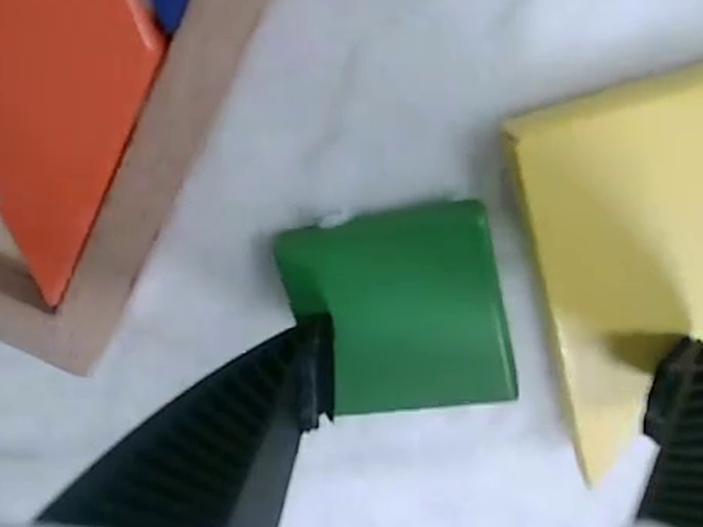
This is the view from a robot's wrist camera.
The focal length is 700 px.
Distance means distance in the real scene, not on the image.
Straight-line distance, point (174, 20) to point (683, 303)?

9.3cm.

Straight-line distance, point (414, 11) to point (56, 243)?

6.9cm.

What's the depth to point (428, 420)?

13.9cm.

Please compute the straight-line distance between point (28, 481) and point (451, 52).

11.6cm.

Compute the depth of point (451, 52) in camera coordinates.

10.5cm.

